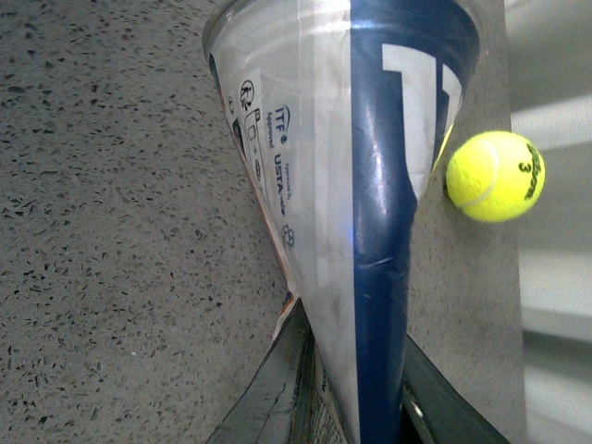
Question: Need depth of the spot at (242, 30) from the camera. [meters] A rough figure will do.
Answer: 0.07 meters

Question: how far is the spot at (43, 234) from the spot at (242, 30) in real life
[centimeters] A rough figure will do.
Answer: 11 centimeters

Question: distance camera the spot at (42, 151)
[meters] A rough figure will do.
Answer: 0.14 meters

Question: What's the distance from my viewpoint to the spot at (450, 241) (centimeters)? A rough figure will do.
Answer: 31 centimeters

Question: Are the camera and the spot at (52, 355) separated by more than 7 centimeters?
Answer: Yes

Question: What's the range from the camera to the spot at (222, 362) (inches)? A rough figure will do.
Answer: 7 inches

